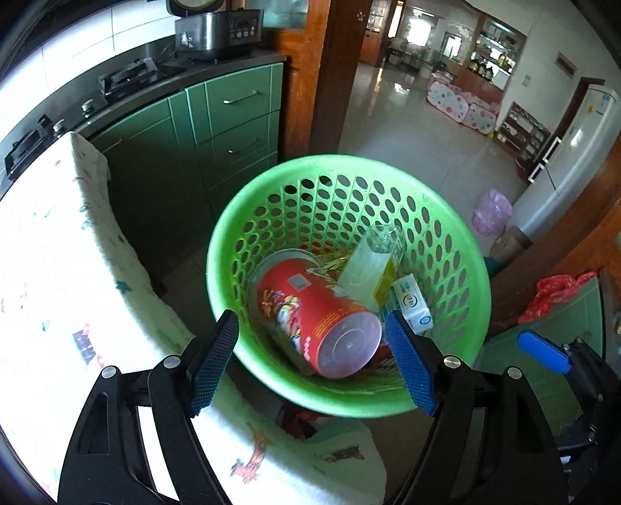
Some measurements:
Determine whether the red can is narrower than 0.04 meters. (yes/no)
no
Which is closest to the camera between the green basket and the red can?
the red can
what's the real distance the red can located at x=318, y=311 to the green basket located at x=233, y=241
0.098 meters
